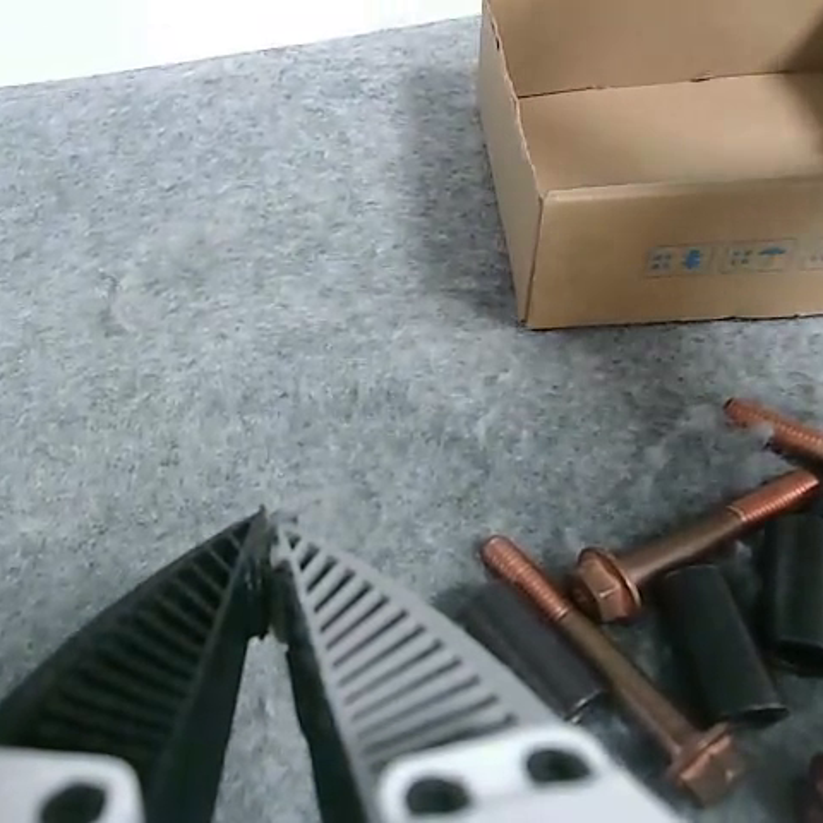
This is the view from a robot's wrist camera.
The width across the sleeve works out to 0.016 metres.
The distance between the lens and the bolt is 0.180 metres.
